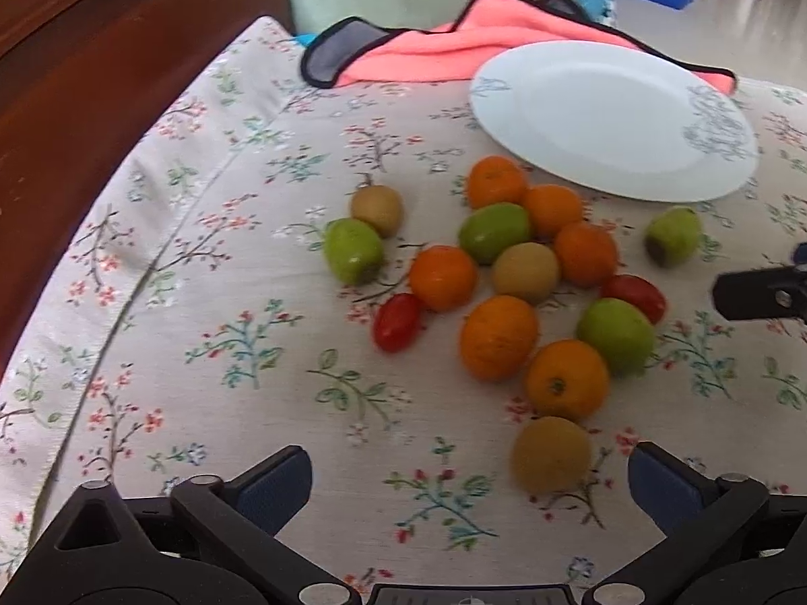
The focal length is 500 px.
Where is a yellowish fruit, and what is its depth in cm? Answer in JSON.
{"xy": [552, 451], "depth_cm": 16.8}
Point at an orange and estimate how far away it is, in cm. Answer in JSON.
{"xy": [500, 332], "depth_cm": 19.0}
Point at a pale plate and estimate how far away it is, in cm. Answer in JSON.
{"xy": [612, 119], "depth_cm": 32.2}
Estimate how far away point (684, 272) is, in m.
0.243
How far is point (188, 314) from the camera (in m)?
0.222
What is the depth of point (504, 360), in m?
0.191
